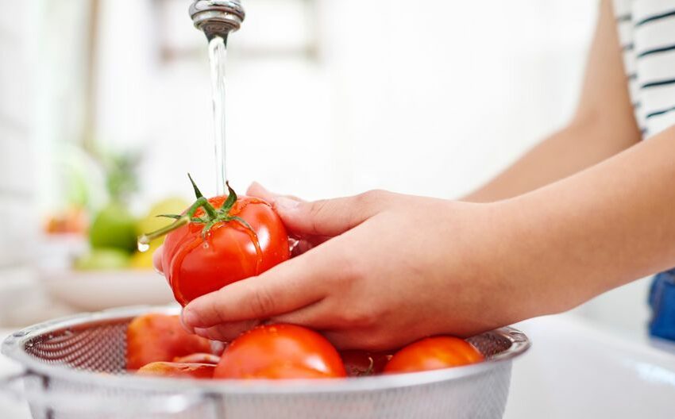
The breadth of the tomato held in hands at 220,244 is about seven centimetres.
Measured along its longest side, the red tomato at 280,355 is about seven centimetres.
